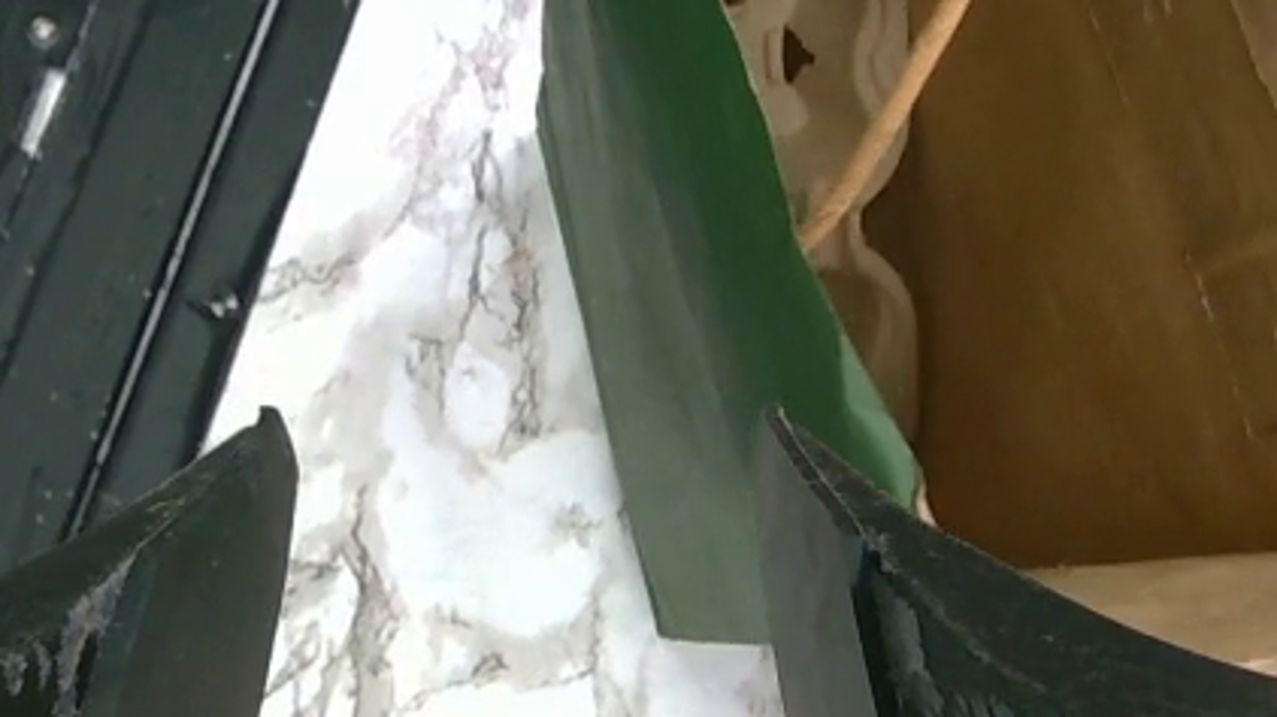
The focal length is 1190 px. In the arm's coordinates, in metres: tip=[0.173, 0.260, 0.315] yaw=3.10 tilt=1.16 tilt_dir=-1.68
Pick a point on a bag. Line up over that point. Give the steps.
Bag: pixel (1208, 403)
Going straight down, the gripper lands at: (420, 588)
Error right in the image ≈ 0.167 m
Error up in the image ≈ 0.029 m
Image right, in the arm's axes = (cos(yaw), sin(yaw)) = (cos(3.10), sin(3.10)) = (-0.999, 0.042)
Image up, in the arm's axes = (-sin(yaw), cos(yaw)) = (-0.042, -0.999)
Move = error right × image right + error up × image up = 0.167 × (-0.999, 0.042) + 0.029 × (-0.042, -0.999) = (-0.168, -0.022) m
New position = tip + move = (0.173, 0.260) + (-0.168, -0.022) = (0.005, 0.238) m
Length of the move = √((-0.168)² + (-0.022)²) = 0.169 m
Lined up already (within 0.02 m)? 0.169 ≥ 0.02, so no
